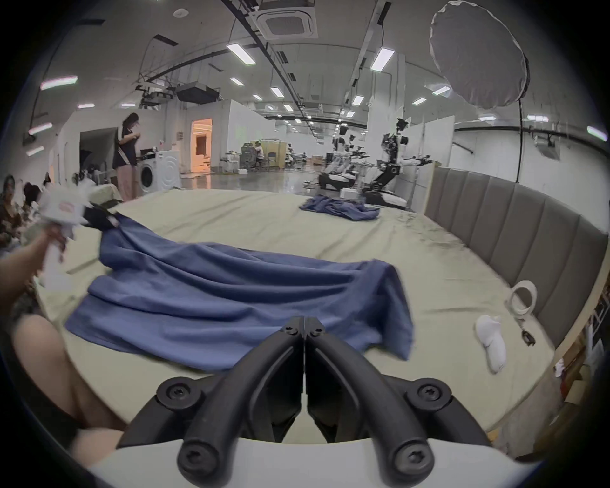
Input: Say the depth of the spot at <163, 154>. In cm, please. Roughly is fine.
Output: 201 centimeters.
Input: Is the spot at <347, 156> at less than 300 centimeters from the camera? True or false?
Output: False.
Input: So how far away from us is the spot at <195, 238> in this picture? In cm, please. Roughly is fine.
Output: 45 centimeters.
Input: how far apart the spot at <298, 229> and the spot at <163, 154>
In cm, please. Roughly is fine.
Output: 295 centimeters.
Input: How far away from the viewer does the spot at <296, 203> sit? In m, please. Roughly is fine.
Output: 0.89 meters.
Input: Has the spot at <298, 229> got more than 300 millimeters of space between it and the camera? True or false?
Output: True.
